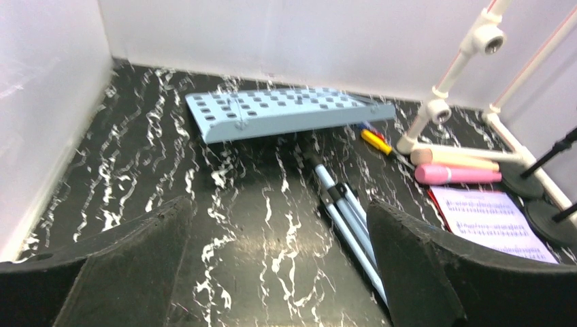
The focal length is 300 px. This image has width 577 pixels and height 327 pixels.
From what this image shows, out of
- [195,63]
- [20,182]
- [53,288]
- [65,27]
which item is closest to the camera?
[53,288]

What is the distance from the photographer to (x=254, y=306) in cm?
41.1

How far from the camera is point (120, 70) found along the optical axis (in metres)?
0.701

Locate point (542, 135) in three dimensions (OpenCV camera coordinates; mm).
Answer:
(748, -88, 837)

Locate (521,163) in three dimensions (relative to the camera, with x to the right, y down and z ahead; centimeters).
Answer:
(62.4, -0.8, 76.0)

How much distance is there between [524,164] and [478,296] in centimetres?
91.0

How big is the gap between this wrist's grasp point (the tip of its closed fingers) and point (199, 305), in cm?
32.1

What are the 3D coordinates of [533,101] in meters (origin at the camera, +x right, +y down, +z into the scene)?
(0.750, -0.193, 0.871)

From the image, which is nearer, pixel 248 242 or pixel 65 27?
pixel 248 242

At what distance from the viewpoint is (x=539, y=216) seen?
63.6 cm

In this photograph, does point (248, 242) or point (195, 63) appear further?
point (195, 63)

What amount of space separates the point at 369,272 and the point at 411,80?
0.636 meters

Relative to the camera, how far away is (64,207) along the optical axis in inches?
17.67

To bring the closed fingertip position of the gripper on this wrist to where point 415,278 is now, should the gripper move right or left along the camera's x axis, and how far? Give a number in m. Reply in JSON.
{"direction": "right", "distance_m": 0.046}

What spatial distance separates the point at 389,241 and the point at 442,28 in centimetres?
84.5

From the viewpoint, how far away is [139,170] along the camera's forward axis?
52.1 cm

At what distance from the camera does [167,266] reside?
0.390 ft

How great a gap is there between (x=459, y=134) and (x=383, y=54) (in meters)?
0.313

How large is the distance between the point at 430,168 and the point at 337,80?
1.217ft

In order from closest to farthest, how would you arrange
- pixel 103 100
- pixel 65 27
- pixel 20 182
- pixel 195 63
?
pixel 20 182 < pixel 65 27 < pixel 103 100 < pixel 195 63

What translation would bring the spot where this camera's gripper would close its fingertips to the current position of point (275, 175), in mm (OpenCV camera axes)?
(-13, 0, 432)

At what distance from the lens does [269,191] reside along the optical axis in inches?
21.71

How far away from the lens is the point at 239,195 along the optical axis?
0.532 meters

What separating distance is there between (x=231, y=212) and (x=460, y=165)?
1.750 ft

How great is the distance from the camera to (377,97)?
869 mm

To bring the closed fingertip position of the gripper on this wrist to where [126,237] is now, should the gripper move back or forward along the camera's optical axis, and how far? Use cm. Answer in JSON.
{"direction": "back", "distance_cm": 6.0}
